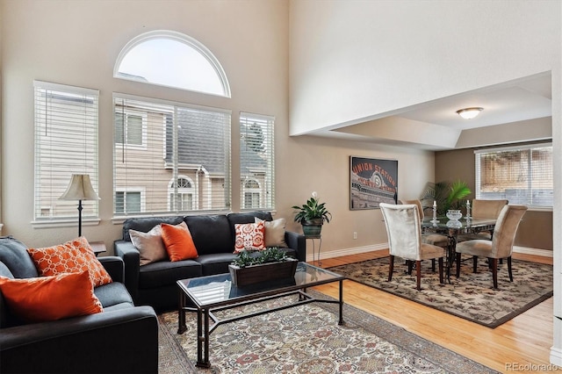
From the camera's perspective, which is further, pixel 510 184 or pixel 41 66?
pixel 510 184

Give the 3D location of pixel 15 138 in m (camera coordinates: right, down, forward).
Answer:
(-2.68, -0.49, 3.09)

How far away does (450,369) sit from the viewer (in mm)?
2051

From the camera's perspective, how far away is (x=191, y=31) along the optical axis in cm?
412

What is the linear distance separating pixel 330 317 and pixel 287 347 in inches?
26.4

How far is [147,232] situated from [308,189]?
264 cm

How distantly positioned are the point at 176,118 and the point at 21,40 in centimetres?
167

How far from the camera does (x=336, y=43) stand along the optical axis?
406 cm

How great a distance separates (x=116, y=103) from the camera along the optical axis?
11.8ft

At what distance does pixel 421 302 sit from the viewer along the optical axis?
3.25 m

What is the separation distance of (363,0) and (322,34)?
30.6 inches

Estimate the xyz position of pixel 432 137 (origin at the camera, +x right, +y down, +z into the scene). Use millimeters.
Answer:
(2958, -969, 5988)

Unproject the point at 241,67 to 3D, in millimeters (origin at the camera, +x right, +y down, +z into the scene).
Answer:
(-577, -1771, 4531)

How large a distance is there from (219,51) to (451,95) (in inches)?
121

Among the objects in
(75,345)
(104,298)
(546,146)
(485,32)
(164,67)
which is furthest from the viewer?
(546,146)

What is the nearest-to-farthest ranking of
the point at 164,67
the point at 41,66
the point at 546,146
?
the point at 41,66 → the point at 164,67 → the point at 546,146

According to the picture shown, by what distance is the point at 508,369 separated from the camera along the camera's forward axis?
206 cm

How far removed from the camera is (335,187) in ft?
17.9

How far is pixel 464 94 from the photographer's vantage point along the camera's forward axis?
108 inches

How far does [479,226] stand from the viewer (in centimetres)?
400

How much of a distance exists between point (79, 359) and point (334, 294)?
270 cm

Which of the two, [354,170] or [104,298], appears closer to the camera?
[104,298]

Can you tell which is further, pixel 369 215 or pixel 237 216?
pixel 369 215
